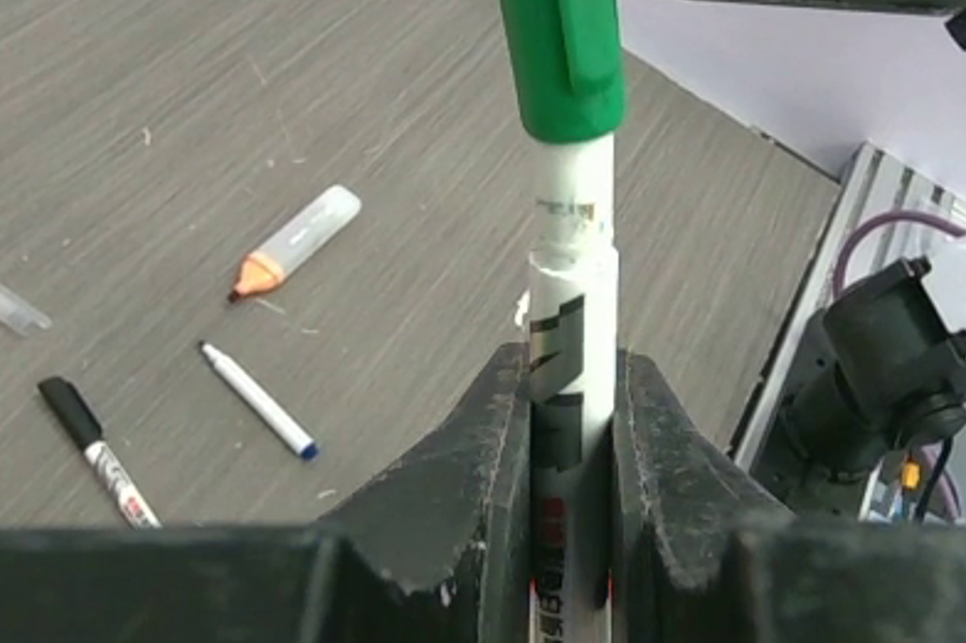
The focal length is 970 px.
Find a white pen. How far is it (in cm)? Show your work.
Position in the image: (225, 365)
Endpoints: (201, 343), (314, 456)
Span in pixels = sqrt((314 - 201)^2 + (456 - 343)^2) = 160 px
Physical span: about 8.6 cm
Distance = focal length * physical span / span in pixels = 970 * 8.6 / 160 = 52.1 cm
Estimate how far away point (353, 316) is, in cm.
55.2
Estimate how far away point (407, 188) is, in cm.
62.3
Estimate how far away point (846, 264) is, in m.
0.713
